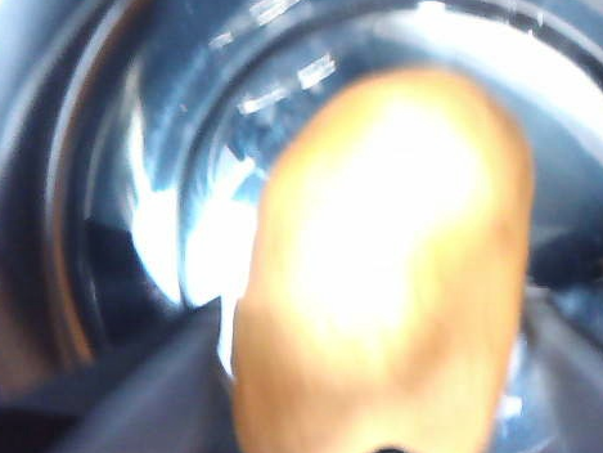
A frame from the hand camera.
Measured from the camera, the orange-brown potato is 4 inches away.
